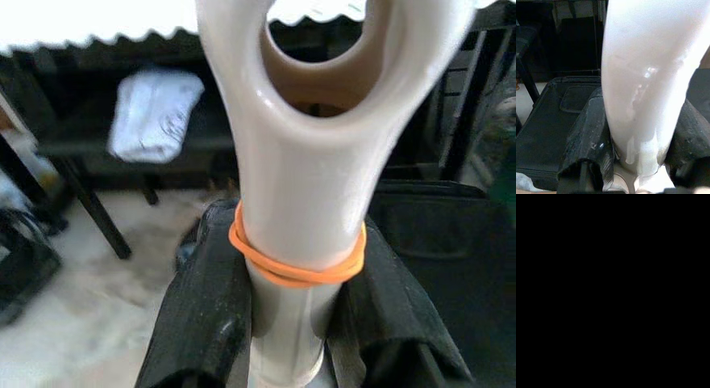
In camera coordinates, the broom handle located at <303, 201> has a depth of 5.8 centimeters.
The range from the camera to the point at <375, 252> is 6.7 centimeters.
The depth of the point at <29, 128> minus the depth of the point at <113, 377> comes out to 33.5 centimeters.
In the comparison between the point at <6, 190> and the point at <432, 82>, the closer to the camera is the point at <432, 82>.
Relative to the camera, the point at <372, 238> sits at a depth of 7.1 centimeters.
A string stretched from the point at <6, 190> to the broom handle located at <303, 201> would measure 127.1 centimeters.
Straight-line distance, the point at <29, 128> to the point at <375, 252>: 131.5 centimeters.
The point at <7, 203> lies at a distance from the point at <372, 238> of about 127.8 centimeters.
